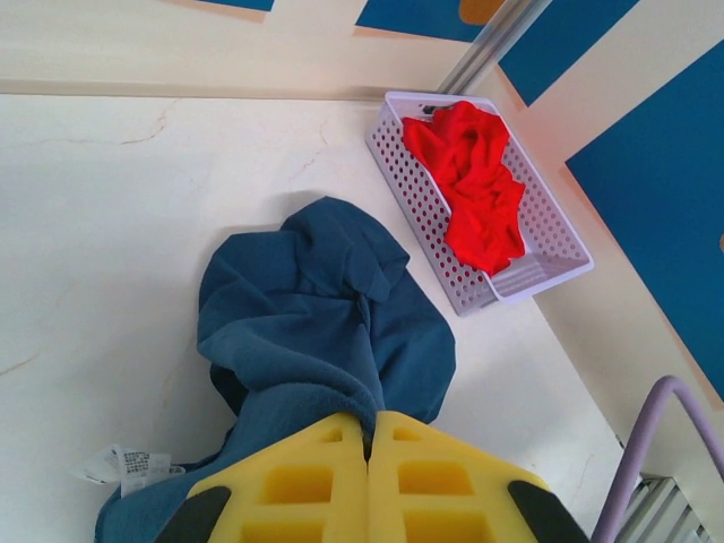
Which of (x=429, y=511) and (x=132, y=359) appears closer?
(x=429, y=511)

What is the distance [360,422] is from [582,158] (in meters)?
0.712

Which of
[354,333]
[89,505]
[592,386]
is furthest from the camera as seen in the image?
[592,386]

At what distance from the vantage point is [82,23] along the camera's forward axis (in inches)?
16.63

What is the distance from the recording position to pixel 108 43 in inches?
17.80

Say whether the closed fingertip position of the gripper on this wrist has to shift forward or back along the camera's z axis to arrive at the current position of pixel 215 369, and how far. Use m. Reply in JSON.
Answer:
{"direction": "forward", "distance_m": 0.313}

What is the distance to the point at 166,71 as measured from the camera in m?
0.514

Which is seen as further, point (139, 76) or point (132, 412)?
point (139, 76)

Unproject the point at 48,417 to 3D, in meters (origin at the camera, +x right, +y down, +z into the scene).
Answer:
(-0.245, 0.114, 0.342)

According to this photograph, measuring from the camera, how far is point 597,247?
0.685 meters

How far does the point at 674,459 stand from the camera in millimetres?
662

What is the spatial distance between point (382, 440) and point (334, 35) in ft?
1.998

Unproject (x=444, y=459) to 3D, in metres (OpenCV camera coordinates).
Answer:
(0.013, 0.030, 0.071)

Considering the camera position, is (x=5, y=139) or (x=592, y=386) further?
(x=592, y=386)

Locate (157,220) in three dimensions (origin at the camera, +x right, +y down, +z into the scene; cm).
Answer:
(-21.3, -5.3, 46.1)

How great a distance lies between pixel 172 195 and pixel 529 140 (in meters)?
0.563

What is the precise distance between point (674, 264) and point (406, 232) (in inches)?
14.68

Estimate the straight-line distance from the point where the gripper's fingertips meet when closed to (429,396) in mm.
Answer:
400

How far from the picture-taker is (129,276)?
16.56 inches

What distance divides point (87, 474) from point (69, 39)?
400mm

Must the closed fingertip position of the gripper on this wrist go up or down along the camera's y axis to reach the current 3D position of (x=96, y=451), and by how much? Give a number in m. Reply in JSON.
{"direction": "down", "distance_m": 0.108}

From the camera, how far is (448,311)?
60.2cm

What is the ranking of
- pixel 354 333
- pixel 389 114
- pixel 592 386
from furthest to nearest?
1. pixel 592 386
2. pixel 389 114
3. pixel 354 333

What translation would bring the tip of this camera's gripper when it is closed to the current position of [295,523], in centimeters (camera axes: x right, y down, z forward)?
(-1.1, -0.1, -3.4)

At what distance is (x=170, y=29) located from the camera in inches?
18.47

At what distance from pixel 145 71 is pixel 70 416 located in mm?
375

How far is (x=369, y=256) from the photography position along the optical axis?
1.676ft
